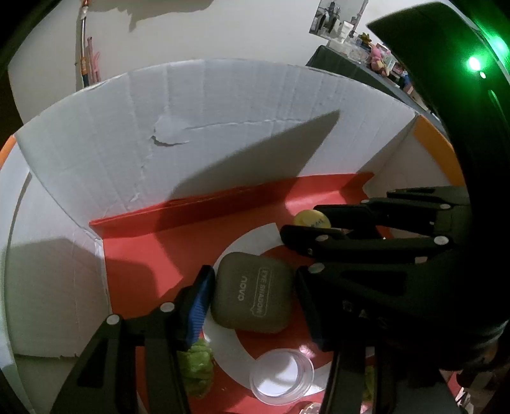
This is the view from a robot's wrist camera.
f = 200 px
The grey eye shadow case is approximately 4 centimeters in width.
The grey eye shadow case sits 10 centimeters from the camera.
